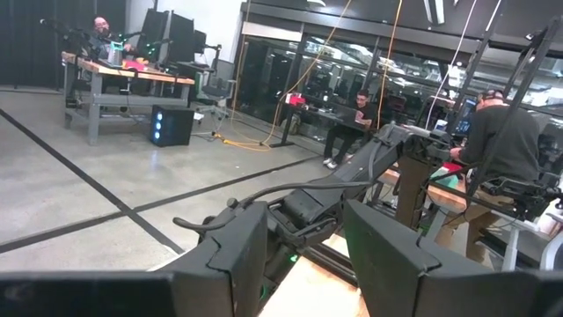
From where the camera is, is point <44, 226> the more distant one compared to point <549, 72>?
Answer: No.
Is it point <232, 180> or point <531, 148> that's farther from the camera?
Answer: Point <232, 180>.
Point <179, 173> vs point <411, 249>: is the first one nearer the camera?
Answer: No.
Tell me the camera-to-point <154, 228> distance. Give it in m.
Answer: 2.17 m.
